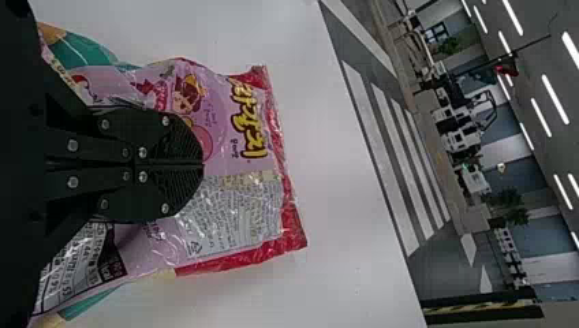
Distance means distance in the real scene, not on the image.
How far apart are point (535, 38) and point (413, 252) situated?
6.157 m

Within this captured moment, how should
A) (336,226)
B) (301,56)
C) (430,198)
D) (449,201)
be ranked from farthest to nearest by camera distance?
(449,201) → (430,198) → (301,56) → (336,226)

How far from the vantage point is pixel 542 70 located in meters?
6.766

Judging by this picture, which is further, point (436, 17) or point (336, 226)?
point (436, 17)

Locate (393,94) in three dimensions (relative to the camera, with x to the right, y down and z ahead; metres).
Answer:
(1.785, -1.212, 5.297)

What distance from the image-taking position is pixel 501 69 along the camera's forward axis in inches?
213.60

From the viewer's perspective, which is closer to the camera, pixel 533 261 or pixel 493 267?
pixel 493 267

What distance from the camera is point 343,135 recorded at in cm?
52.7

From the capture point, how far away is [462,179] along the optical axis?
817.5cm

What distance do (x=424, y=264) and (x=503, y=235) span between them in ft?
41.316

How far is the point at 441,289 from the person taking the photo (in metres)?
3.501

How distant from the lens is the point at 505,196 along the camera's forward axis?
12901mm

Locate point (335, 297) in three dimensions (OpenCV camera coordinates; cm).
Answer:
(4.6, 15.2, 33.4)

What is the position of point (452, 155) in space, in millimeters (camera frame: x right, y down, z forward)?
(4788, -229, 8922)

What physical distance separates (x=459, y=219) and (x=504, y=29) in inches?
244.48

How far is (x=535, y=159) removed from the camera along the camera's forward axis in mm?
12384

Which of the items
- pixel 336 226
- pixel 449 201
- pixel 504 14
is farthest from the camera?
pixel 504 14

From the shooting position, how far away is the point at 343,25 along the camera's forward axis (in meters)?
4.060

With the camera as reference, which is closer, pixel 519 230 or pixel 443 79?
pixel 443 79

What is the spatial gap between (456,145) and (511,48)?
3.400m

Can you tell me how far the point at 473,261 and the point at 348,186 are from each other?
7.076 m

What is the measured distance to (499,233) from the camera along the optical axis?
1301.7 cm

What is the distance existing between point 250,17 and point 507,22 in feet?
33.321
